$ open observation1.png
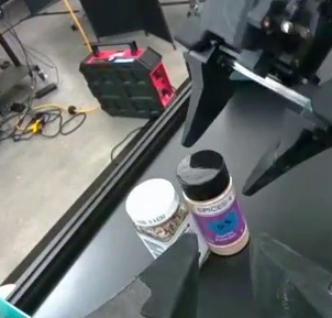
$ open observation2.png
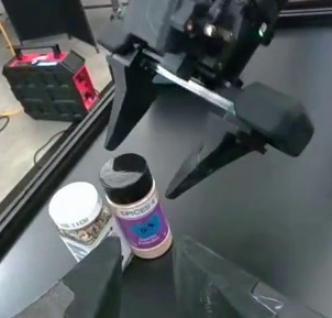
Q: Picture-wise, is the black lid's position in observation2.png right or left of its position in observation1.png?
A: left
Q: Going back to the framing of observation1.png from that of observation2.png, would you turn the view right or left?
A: left
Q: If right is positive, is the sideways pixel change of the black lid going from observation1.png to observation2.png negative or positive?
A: negative
